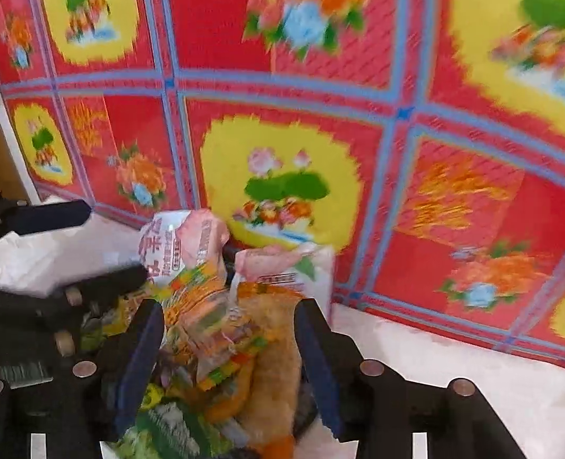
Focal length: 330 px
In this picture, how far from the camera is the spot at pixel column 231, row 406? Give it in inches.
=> 5.5
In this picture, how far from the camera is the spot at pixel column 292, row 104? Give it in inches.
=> 6.8
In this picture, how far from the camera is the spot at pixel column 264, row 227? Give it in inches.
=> 9.5
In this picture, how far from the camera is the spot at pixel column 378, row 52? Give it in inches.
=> 5.4
